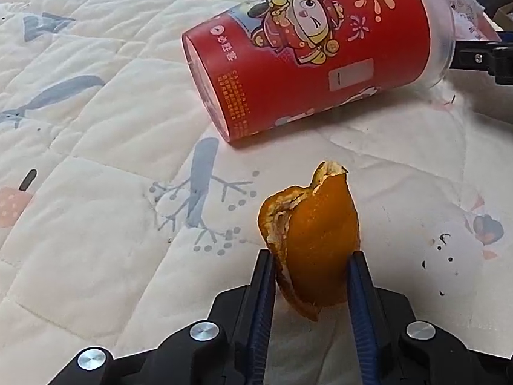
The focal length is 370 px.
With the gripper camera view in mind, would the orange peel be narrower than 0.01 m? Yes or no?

No

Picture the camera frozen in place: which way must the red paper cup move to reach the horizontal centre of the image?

left

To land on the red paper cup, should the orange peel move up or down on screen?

up

